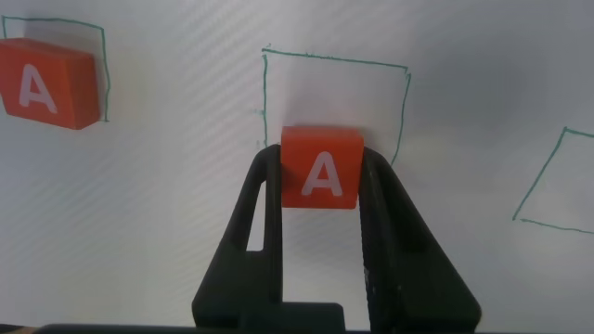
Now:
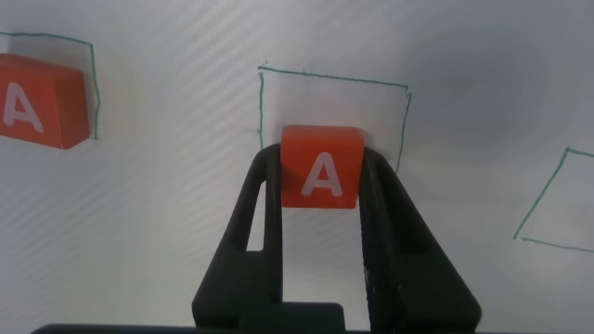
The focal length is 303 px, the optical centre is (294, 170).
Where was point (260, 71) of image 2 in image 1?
[264, 53]
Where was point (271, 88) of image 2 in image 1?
[275, 70]
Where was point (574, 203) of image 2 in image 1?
[572, 184]
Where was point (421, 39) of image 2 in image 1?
[420, 20]
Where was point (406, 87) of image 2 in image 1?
[405, 68]
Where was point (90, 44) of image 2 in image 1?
[101, 29]
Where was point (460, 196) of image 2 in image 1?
[460, 177]
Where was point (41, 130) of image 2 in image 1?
[54, 111]
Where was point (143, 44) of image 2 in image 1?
[151, 28]
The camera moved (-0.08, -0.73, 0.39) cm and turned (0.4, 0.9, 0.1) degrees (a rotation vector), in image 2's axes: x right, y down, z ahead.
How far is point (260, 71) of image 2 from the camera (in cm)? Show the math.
Match in image 1: (264, 53)
Lens distortion: small
Corrected for the turn = (264, 53) rotated by (-0.4, -0.9, -0.1) degrees = (259, 55)
Parallax in y = 55 − 71 = -16 px
Pixels from centre = 55 − 170 = -115 px
Depth = (focal length × move down − pixels from centre × move ahead) ÷ parallax = (303 × (-0.73) − (-115) × 0.39) ÷ (-16) = (-221.19 − (-44.85)) ÷ (-16) = -176.34 ÷ (-16) = 11.0 cm
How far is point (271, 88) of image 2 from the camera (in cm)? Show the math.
Match in image 1: (275, 70)
Lens distortion: small
Corrected for the turn = (275, 70) rotated by (-0.4, -0.9, -0.1) degrees = (270, 72)
Parallax in y = 72 − 88 = -16 px
Pixels from centre = 72 − 170 = -98 px
Depth = (focal length × move down − pixels from centre × move ahead) ÷ parallax = (303 × (-0.73) − (-98) × 0.39) ÷ (-16) = (-221.19 − (-38.22)) ÷ (-16) = -182.97 ÷ (-16) = 11.4 cm
